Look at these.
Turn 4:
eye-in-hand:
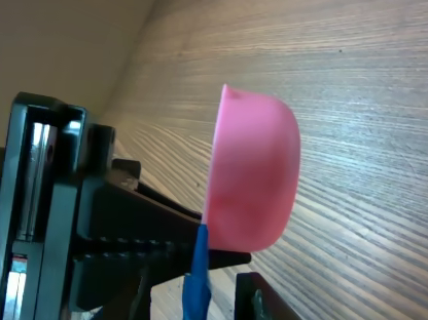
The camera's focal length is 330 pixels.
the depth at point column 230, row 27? 469 millimetres
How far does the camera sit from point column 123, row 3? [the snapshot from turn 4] 731 millimetres
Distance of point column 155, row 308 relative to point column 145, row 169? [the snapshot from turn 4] 207 millimetres
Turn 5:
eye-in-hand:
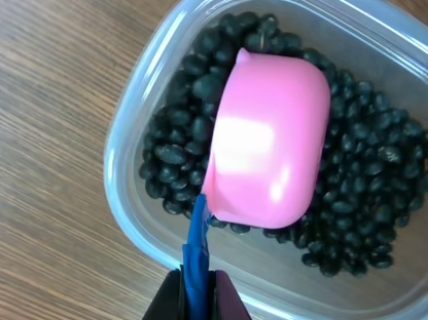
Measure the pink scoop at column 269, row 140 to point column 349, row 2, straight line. 98 millimetres
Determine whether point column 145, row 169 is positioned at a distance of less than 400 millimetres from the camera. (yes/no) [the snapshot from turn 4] no
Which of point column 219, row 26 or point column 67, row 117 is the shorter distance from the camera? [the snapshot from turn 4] point column 67, row 117
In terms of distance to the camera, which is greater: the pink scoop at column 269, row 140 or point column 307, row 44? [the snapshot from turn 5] point column 307, row 44
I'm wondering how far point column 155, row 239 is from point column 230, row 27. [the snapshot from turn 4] 408 millimetres
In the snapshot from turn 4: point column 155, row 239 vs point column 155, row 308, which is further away point column 155, row 308
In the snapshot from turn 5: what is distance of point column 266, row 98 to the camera 131 millimetres
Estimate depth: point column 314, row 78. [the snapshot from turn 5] 138 millimetres
